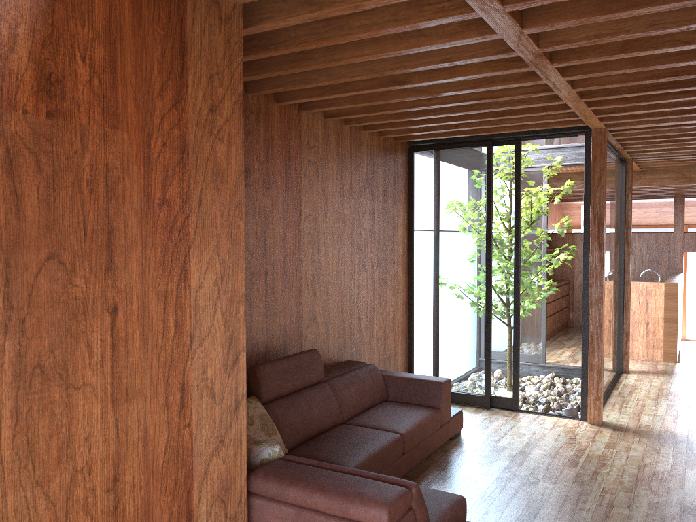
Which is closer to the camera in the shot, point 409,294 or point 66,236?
point 66,236

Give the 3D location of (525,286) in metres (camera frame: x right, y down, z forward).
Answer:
(1.65, 0.22, 5.91)

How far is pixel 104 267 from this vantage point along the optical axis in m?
1.69

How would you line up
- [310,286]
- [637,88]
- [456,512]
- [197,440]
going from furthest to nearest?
[310,286], [637,88], [456,512], [197,440]

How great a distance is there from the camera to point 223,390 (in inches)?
83.8

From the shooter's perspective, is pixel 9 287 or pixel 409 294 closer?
pixel 9 287

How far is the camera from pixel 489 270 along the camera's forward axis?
5090mm

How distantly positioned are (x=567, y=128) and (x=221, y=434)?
3.75 metres

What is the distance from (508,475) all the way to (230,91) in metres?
2.83

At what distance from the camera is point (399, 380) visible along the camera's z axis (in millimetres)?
4294

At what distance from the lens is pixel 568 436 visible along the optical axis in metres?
4.44

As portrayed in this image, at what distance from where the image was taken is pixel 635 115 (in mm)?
4259

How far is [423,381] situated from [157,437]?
2591mm

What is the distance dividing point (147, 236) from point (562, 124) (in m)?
3.58

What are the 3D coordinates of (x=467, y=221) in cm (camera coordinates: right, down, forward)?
(95, -37, 519)

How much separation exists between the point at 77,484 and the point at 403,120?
3285 millimetres

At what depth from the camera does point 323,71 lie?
3.22 metres

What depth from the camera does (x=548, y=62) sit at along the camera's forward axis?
9.45 feet

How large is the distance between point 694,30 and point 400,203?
2.94 metres

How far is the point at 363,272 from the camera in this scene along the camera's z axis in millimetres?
4745

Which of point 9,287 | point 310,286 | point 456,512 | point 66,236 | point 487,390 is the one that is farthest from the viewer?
point 487,390

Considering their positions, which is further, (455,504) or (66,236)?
(455,504)

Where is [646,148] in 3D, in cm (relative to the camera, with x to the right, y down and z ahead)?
(271, -109, 567)
